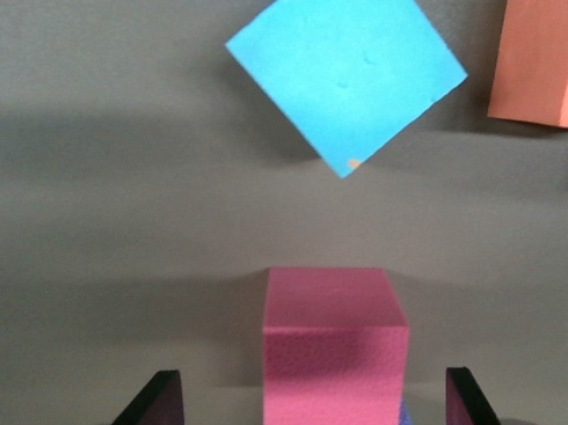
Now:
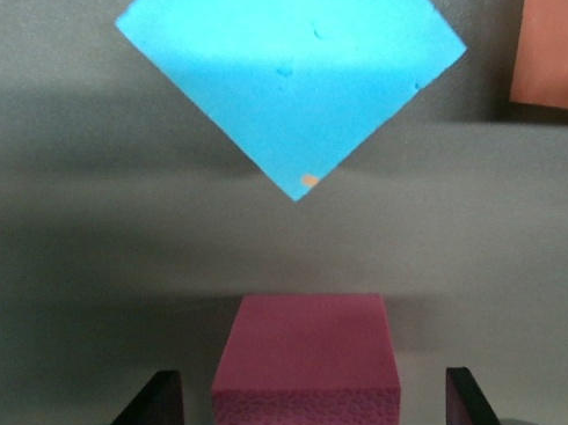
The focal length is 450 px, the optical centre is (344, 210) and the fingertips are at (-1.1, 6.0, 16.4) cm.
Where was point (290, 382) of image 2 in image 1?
[323, 324]
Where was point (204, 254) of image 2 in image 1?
[240, 233]
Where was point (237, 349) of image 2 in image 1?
[275, 305]
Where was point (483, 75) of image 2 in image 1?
[468, 97]
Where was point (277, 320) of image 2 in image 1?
[303, 286]
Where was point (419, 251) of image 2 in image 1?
[415, 234]
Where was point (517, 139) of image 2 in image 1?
[492, 146]
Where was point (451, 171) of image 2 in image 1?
[442, 170]
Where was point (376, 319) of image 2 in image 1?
[384, 285]
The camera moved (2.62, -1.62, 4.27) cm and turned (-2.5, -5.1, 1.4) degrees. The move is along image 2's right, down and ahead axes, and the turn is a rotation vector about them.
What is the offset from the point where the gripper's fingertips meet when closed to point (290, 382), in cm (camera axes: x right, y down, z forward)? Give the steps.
Match in image 1: (323, 324)
Lens distortion: small
Corrected for the turn = (323, 324) rotated by (2.5, 5.1, -1.4) degrees = (366, 303)
Disparity in y = 303 − 382 = -79 px
Pixels from centre = 303 − 210 = 93 px
Depth = (focal length × move down − pixels from centre × move ahead) ÷ disparity = (450 × (-1.62) − 93 × 4.27) ÷ (-79) = (-729 − 397.11) ÷ (-79) = -1126.11 ÷ (-79) = 14.3 cm
Right of the camera = (x − centre x) × depth ÷ focal length = (290 − 344) × 14.3 ÷ 450 = -1.7 cm
Down from the camera = (y − centre y) × depth ÷ focal length = (382 − 210) × 14.3 ÷ 450 = 5.5 cm
Offset = (right, down, depth) − fingertips = (-1.7, 5.5, 14.3) − (-1.1, 6.0, 16.4) = (-0.6, -0.5, -2.1) cm
Would the fingertips close on that exact spot? yes
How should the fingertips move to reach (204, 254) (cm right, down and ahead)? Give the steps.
Match in image 1: (240, 233)
Lens distortion: small
Corrected for the turn = (240, 233) rotated by (2.5, 5.1, -1.4) degrees = (282, 215)
Disparity in x = 282 − 204 = 78 px
Pixels from centre = 282 − 344 = -62 px
Depth = (focal length × move right − pixels from centre × move ahead) ÷ disparity = (450 × 2.62 − (-62) × 4.27) ÷ 78 = (1179 − (-264.74)) ÷ 78 = 1443.74 ÷ 78 = 18.5 cm
Right of the camera = (x − centre x) × depth ÷ focal length = (204 − 344) × 18.5 ÷ 450 = -5.8 cm
Down from the camera = (y − centre y) × depth ÷ focal length = (254 − 210) × 18.5 ÷ 450 = 1.8 cm
Offset = (right, down, depth) − fingertips = (-5.8, 1.8, 18.5) − (-1.1, 6.0, 16.4) = (-4.7, -4.2, 2.1) cm
Would the fingertips close on that exact spot? no
